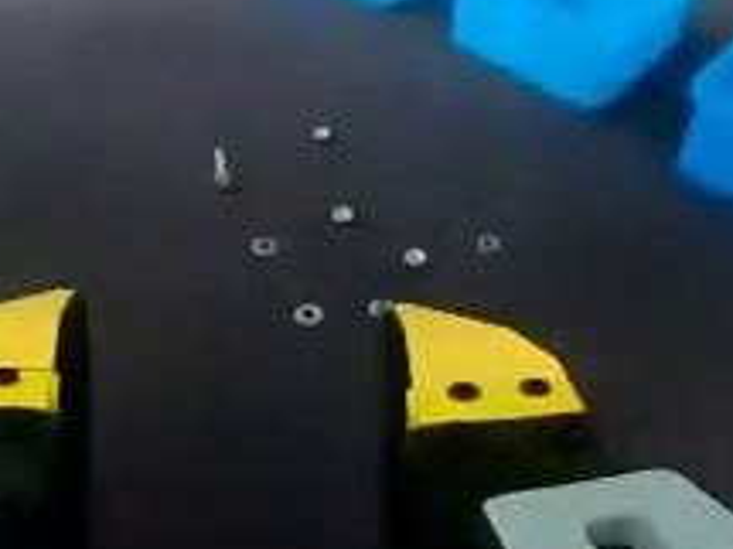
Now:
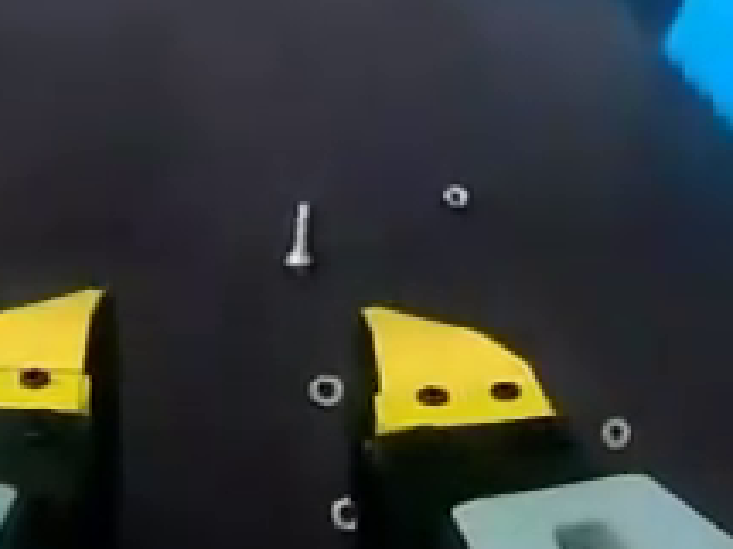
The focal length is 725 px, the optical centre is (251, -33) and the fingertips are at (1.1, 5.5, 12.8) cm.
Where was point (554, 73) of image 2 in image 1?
[373, 69]
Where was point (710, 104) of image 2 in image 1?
[496, 65]
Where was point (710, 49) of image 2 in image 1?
[484, 26]
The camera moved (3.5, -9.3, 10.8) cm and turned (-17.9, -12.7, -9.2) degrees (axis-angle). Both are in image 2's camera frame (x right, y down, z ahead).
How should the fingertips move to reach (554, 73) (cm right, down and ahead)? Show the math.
Same point in image 1: (373, 69)
Lens distortion: large, but it has little effect on this depth
Corrected for the turn = (373, 69) rotated by (17.9, 12.7, 9.2) degrees = (548, -127)
Shift in y = -127 - 73 = -200 px
Pixels from centre = -127 - (-33) = -94 px
Depth = (focal length * move down - pixels from centre * move ahead) / shift = (725 * (-9.3) - (-94) * 10.8) / (-200) = (-6742.5 - (-1015.2)) / (-200) = -5727.3 / (-200) = 28.6 cm
Right of the camera: about 12.8 cm
Down from the camera: about 4.5 cm
Offset = (right, down, depth) - fingertips = (12.8, 4.5, 28.6) - (1.1, 5.5, 12.8) = (11.7, -1.0, 15.8) cm
If I closed now, would that point be between the fingertips? no
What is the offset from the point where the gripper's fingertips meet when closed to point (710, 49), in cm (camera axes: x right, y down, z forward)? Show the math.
Same point in image 1: (484, 26)
Lens distortion: large, but it has little effect on this depth
Corrected for the turn = (484, 26) rotated by (17.9, 12.7, 9.2) degrees = (689, -154)
Shift in y = -154 - 49 = -203 px
Pixels from centre = -154 - (-33) = -121 px
Depth = (focal length * move down - pixels from centre * move ahead) / shift = (725 * (-9.3) - (-121) * 10.8) / (-203) = (-6742.5 - (-1306.8)) / (-203) = -5435.7 / (-203) = 26.8 cm
Right of the camera: about 20.0 cm
Down from the camera: about 3.5 cm
Offset = (right, down, depth) - fingertips = (20.0, 3.5, 26.8) - (1.1, 5.5, 12.8) = (18.9, -2.0, 14.0) cm
If I closed now, would that point be between the fingertips? no
